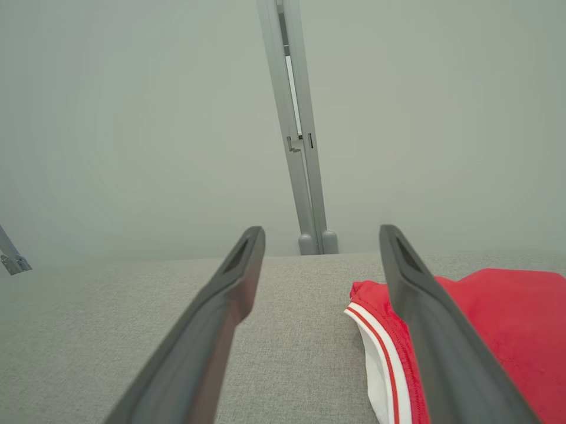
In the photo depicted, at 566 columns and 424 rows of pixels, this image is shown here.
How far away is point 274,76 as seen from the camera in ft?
1.95

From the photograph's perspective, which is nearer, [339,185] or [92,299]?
[92,299]

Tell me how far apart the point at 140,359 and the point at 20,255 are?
96.3 centimetres

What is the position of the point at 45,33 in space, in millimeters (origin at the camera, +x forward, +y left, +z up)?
(646, 514, 387)

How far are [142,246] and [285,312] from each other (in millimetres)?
661

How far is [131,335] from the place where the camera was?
1.178ft

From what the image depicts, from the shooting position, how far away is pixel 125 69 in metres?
0.65

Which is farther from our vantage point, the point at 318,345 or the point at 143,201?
the point at 143,201

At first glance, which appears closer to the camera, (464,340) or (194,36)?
(464,340)

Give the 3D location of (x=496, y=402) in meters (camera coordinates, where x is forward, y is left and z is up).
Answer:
(0.049, -0.040, -0.036)

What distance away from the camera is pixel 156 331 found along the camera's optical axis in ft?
1.18

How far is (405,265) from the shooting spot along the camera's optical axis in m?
0.08

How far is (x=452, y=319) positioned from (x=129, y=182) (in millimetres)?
842

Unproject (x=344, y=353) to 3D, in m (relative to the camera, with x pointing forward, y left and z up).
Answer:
(0.279, -0.060, -0.139)

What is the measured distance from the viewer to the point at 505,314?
0.706 feet

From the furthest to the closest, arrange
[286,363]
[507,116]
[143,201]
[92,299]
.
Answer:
[143,201]
[507,116]
[92,299]
[286,363]

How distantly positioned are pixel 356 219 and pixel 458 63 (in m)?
0.39

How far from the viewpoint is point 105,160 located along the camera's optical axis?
2.507 ft

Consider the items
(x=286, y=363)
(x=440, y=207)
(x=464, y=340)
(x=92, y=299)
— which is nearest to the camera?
(x=464, y=340)

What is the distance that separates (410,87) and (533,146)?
0.951 feet

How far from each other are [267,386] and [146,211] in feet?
2.19

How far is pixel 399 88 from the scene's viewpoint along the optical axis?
55.9 centimetres

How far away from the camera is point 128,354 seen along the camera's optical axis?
0.33m
